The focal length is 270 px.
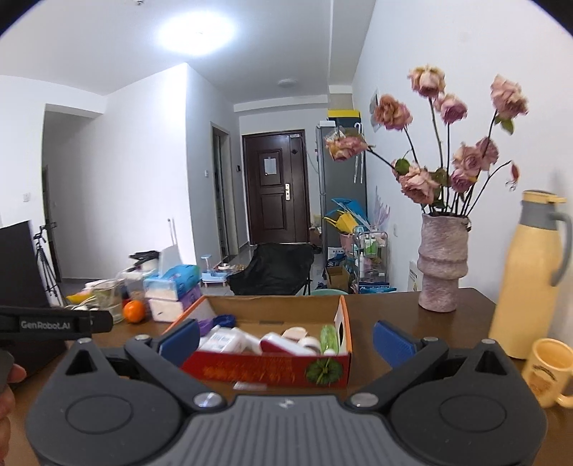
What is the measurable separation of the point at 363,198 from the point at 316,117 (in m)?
2.256

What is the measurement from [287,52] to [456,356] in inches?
134.76

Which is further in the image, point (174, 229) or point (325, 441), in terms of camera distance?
point (174, 229)

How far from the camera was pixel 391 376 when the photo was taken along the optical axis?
6.5 centimetres

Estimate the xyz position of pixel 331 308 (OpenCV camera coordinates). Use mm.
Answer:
(98, 110, 590)

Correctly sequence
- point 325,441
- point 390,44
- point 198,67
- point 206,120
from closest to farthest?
point 325,441 < point 390,44 < point 198,67 < point 206,120

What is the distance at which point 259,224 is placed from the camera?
5.022 metres

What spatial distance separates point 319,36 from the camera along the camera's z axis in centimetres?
206.8

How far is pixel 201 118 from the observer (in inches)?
117.42

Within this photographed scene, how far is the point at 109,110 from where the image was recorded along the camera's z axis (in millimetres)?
2574

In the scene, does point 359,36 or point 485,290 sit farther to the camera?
point 359,36

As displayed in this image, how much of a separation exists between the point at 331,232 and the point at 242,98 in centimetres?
287.1

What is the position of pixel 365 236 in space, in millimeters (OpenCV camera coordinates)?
(613, -182, 2043)

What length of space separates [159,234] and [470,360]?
3282mm

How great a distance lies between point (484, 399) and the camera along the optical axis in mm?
46

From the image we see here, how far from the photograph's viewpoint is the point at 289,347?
42.0 cm

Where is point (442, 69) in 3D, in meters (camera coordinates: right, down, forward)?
(0.662, -0.809, 0.774)

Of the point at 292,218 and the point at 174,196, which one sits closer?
the point at 174,196

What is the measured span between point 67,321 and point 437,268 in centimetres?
65.9

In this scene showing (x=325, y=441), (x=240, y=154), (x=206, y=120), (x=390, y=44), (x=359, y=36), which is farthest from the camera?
(x=240, y=154)

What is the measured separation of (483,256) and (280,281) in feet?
4.530

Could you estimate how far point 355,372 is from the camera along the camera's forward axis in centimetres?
42.3

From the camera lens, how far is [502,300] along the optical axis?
391 millimetres
